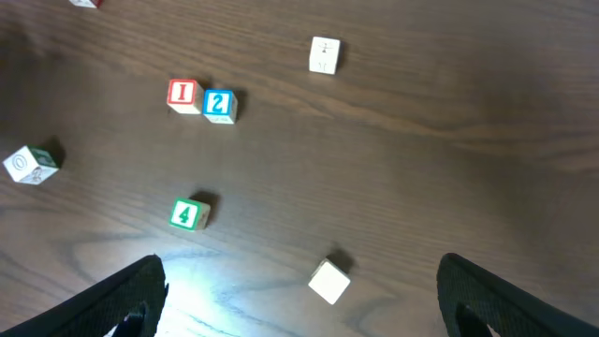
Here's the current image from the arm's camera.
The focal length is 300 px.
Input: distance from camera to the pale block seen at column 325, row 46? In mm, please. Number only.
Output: 340
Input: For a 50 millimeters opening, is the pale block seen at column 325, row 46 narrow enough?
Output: Yes.
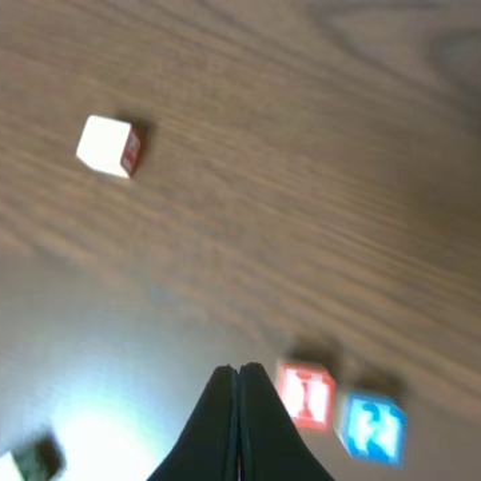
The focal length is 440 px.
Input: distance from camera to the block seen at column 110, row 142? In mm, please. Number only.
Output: 291
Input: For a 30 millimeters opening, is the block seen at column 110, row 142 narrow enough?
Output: No.
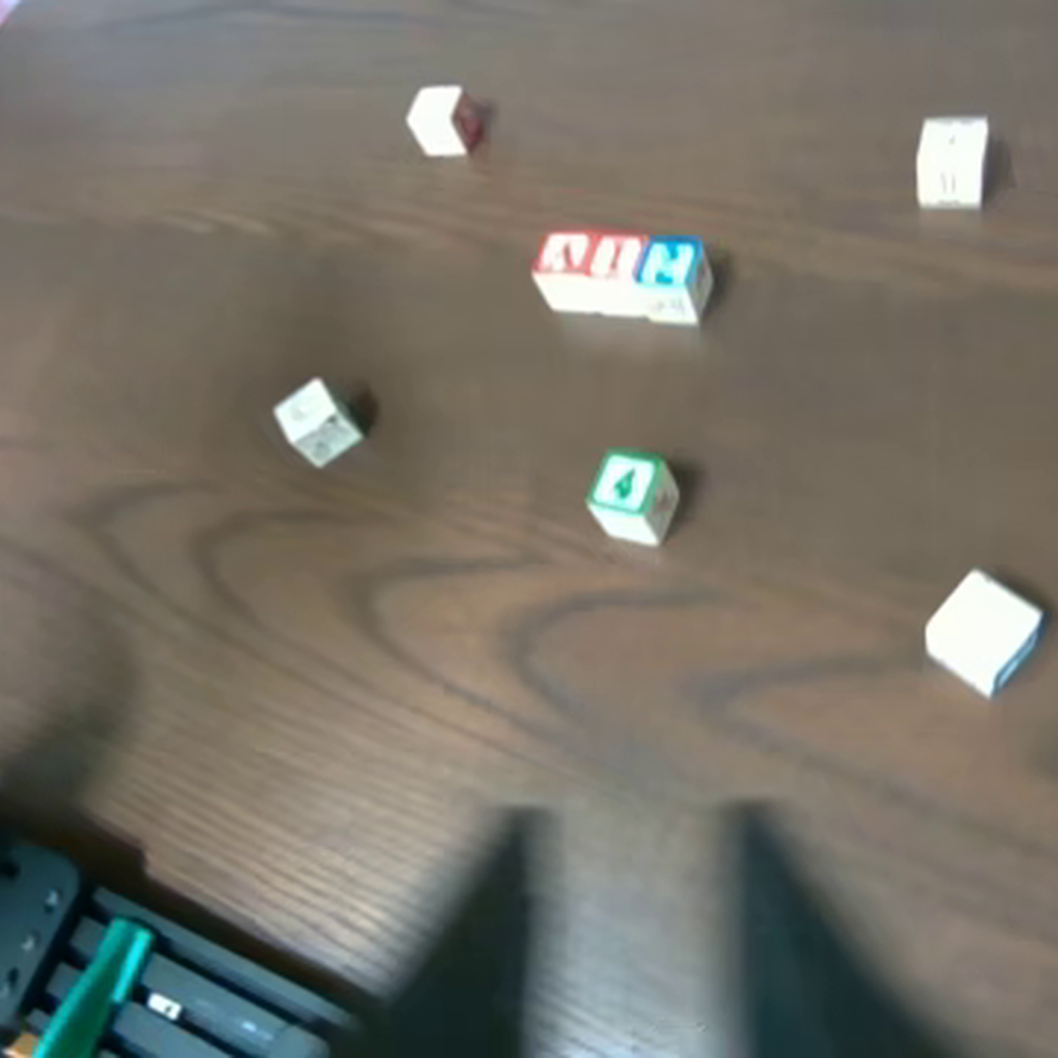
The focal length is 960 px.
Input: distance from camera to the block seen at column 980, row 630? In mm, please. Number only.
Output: 355
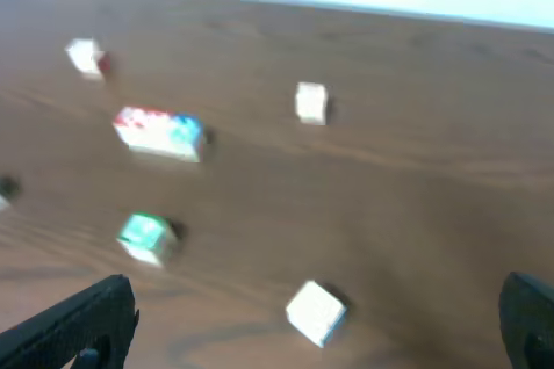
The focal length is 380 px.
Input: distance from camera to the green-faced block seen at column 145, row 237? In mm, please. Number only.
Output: 319
